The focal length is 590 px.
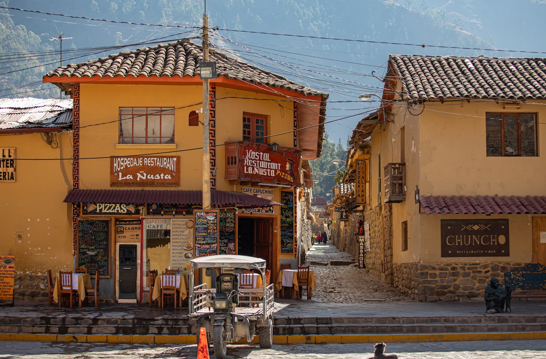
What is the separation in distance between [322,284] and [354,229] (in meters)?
16.4

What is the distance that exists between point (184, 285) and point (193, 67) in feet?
21.6

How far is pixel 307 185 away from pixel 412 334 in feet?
81.2

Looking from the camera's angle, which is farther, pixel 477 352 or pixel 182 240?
pixel 182 240

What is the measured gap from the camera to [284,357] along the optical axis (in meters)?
10.8

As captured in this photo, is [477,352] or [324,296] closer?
[477,352]

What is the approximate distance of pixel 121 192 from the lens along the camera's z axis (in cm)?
1726

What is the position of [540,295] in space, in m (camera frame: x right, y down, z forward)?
(8.20, 3.53, 17.84)

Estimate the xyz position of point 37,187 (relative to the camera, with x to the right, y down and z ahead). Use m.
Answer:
(-7.19, 0.25, 17.88)

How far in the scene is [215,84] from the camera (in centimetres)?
1783

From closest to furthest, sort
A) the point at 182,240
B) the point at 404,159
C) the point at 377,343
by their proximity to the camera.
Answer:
the point at 377,343 < the point at 182,240 < the point at 404,159

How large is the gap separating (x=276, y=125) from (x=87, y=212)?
656cm

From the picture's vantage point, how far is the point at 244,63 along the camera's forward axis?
69.3 ft

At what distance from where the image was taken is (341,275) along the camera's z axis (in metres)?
27.9

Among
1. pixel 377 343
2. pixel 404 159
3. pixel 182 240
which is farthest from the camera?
pixel 404 159

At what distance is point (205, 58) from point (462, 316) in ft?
30.7

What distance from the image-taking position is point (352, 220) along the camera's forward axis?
3802 centimetres

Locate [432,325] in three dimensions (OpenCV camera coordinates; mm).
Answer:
(3698, 3383, 13523)

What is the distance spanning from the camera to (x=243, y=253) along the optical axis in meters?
21.3

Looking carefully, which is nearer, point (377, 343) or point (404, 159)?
point (377, 343)

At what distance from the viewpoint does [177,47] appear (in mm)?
20767

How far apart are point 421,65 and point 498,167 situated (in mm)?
4837

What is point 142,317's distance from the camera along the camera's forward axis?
13.8 metres
